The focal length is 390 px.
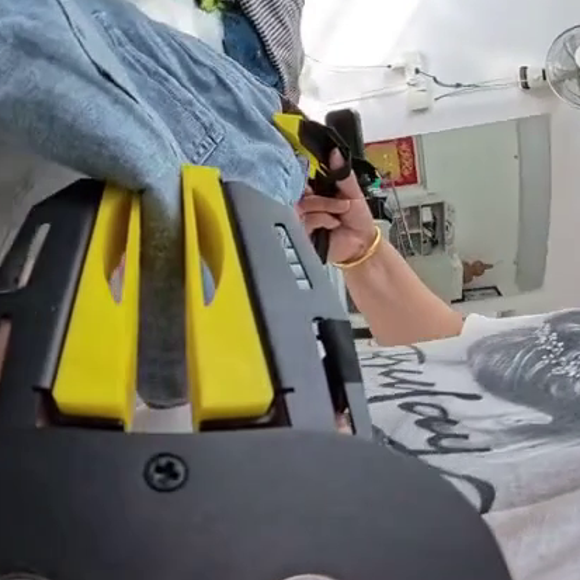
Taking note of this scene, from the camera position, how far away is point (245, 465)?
0.058 metres

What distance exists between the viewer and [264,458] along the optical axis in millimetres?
60

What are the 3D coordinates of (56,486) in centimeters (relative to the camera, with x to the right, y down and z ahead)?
(-3.0, 3.1, 4.8)

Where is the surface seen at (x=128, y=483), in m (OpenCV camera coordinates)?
(-0.021, 0.029, 0.052)

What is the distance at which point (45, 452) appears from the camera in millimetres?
51

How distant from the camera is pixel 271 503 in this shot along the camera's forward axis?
0.184 feet

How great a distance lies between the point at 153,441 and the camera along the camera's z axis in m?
0.057

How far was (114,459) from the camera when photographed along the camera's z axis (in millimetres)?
54

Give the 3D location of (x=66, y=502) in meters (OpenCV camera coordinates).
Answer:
(-0.028, 0.032, 0.048)

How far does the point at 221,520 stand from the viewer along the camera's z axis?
0.052 m

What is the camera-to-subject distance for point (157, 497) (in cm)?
5.2

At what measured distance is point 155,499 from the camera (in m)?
0.052
